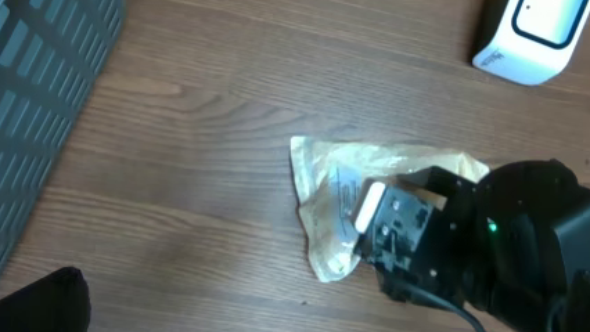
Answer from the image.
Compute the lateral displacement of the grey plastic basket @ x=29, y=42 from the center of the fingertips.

Left 16.8 cm

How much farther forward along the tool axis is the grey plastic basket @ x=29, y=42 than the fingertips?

18.6 cm

